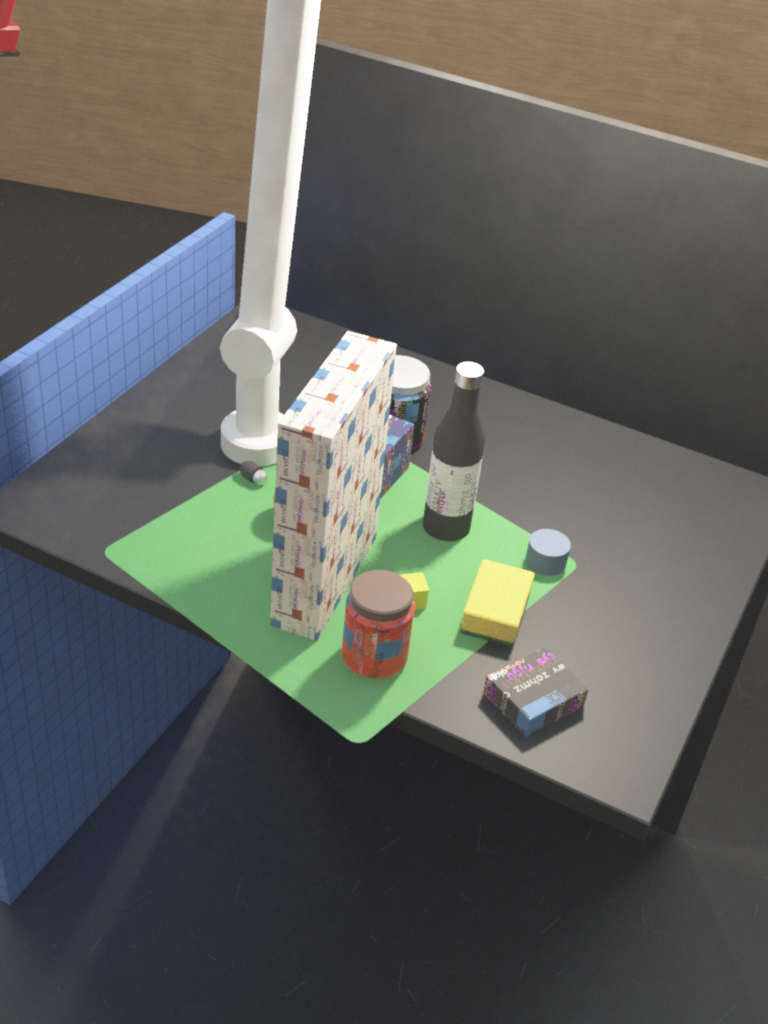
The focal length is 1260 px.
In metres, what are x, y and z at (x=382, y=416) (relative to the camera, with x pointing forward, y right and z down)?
(1.390, -0.002, -0.105)

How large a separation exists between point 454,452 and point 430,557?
0.140 m

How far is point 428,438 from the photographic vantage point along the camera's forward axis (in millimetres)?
1704

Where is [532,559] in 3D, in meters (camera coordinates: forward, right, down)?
(1.507, 0.177, 0.057)

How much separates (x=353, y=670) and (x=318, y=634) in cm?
6.3

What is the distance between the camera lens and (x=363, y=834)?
7.247 feet

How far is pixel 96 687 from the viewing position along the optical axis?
6.709 ft

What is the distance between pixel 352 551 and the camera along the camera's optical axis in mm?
1435

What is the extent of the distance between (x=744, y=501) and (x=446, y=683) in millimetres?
538

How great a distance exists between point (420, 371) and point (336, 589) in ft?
1.171

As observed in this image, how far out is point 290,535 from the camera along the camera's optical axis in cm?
131.3

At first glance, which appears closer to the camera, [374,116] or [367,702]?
[367,702]

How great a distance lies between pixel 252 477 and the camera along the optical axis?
5.212ft

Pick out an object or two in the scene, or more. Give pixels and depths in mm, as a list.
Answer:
- jar (378,624): 1305 mm
- plug (253,473): 1586 mm

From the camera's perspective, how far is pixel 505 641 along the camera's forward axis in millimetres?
1411

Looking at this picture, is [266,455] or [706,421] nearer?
[266,455]

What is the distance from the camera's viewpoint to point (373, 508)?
1.476 m

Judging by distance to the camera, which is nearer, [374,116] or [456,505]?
[456,505]
